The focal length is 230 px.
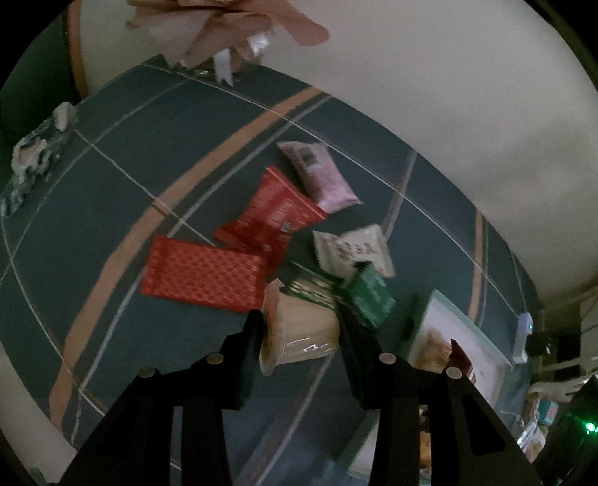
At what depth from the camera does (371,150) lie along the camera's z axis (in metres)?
0.331

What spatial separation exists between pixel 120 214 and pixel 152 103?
0.217 meters

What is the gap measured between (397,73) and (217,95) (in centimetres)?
31.0

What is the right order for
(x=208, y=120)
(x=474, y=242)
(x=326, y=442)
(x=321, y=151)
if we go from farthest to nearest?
(x=474, y=242) → (x=208, y=120) → (x=321, y=151) → (x=326, y=442)

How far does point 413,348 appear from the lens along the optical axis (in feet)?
0.756

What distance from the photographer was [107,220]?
18.8 cm

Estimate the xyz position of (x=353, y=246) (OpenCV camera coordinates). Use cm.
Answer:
(5.8, -1.1, 23.7)

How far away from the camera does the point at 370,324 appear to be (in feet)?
0.679

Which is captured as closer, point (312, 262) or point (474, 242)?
point (312, 262)

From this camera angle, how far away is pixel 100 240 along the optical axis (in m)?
0.179

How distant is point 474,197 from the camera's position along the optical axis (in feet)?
1.230

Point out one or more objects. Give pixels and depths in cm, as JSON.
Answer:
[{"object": "red patterned packet", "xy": [203, 275], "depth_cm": 19.3}, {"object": "pink packet", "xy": [318, 180], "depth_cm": 23.9}, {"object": "pale jelly cup", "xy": [299, 328], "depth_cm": 9.6}, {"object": "green packet", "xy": [369, 295], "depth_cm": 19.8}, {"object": "red bag", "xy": [272, 213], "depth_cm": 19.5}, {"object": "white packet", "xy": [354, 248], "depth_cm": 23.6}]

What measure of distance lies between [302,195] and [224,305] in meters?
0.124

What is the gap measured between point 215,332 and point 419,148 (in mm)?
459

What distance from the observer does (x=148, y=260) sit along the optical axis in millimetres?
187

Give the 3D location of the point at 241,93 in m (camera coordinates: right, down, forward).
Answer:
(-0.095, -0.276, 0.308)

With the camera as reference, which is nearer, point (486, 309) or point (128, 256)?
point (128, 256)

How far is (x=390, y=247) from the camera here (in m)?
0.271
